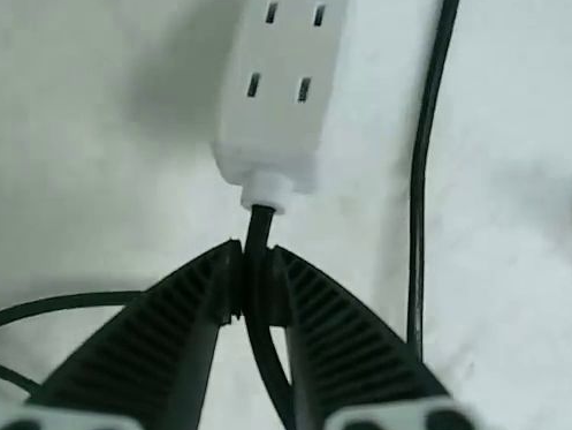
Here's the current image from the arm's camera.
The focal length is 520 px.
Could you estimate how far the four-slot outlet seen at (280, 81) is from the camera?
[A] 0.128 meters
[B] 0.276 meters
[A] 0.128 meters
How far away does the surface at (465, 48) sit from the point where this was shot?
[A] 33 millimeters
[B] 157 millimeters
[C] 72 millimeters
[B] 157 millimeters
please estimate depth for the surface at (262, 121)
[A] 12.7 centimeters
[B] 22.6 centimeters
[A] 12.7 centimeters
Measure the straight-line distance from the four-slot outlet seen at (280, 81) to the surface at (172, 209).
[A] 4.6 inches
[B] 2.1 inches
[B] 2.1 inches
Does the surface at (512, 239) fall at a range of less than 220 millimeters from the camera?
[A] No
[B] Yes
[B] Yes
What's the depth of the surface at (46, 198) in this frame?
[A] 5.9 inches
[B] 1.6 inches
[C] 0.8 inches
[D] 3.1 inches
[A] 5.9 inches
